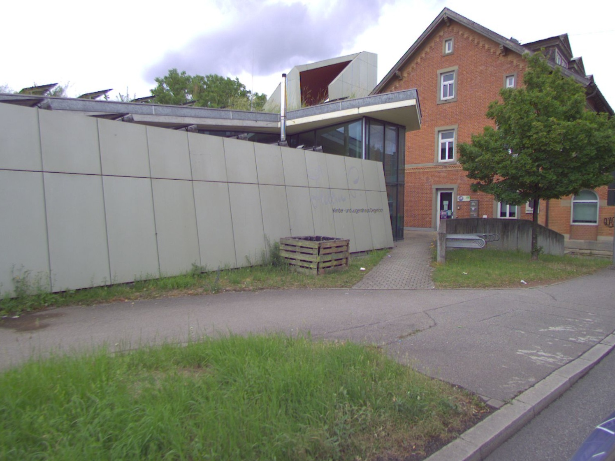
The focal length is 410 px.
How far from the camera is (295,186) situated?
11501mm

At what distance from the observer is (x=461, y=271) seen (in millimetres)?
10801

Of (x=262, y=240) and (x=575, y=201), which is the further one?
(x=575, y=201)

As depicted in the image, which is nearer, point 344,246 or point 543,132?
point 344,246

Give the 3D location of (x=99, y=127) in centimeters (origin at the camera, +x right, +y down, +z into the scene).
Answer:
(-399, -190, 756)

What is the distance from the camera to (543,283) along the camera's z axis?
1039 cm

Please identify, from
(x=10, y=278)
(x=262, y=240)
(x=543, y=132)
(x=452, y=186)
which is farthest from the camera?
(x=452, y=186)

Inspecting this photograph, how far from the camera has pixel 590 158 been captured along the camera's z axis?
13.2 metres

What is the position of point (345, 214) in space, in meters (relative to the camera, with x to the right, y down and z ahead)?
(1.20, -0.51, 13.17)

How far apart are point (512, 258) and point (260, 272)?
1038 centimetres

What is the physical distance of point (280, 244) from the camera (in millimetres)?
10513

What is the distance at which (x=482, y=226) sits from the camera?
1975cm

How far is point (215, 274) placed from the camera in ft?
28.5

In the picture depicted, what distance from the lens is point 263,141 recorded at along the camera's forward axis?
35.6 feet

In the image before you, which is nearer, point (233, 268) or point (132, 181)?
point (132, 181)

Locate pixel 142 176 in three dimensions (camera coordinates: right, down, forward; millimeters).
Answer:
(-3347, -1054, 8083)

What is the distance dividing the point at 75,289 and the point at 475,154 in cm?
1391

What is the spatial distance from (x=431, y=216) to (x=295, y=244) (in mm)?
16791

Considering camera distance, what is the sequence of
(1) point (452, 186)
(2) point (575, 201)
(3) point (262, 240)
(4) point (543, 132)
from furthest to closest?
(1) point (452, 186) > (2) point (575, 201) > (4) point (543, 132) > (3) point (262, 240)

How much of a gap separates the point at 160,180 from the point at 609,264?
15902 mm

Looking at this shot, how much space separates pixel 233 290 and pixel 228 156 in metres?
3.47

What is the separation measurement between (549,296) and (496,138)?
26.3 ft

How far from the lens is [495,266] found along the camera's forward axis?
40.7 ft
